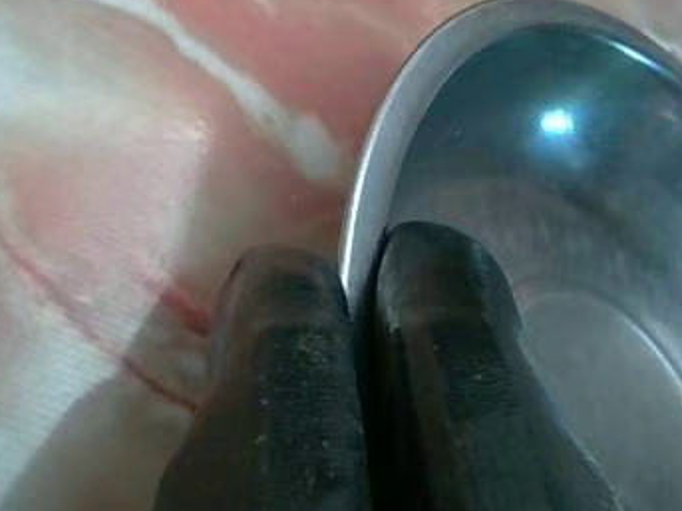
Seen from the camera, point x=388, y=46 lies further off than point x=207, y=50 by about 1.3 in.
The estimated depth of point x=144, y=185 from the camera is 5.3 in.
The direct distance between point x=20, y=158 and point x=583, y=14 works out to 4.5 in.
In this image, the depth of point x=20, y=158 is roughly 4.8 in.
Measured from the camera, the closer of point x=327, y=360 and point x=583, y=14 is point x=327, y=360.
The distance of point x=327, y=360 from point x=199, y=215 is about 2.8 in.
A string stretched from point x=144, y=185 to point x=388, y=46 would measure 3.2 in.
